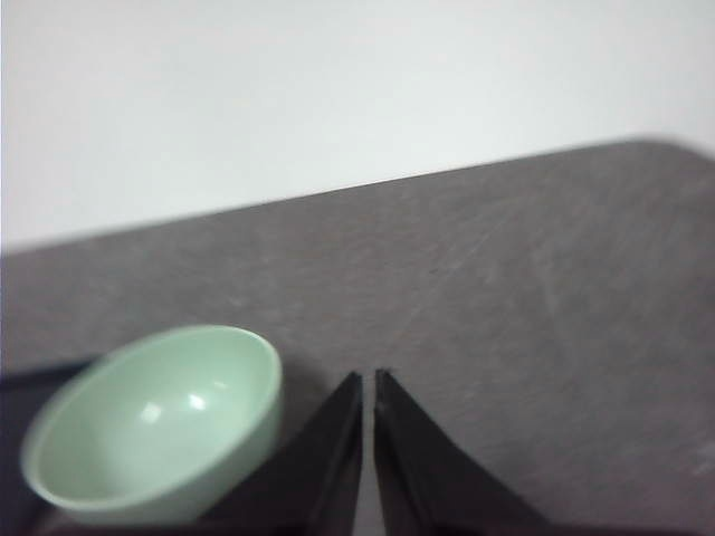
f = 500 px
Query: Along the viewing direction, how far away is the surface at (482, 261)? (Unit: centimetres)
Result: roughly 47.3 cm
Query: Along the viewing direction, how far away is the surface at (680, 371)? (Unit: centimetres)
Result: roughly 31.1 cm
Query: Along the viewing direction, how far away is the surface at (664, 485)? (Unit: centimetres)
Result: roughly 24.6 cm
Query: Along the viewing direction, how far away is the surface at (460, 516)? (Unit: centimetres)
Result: roughly 6.8 cm
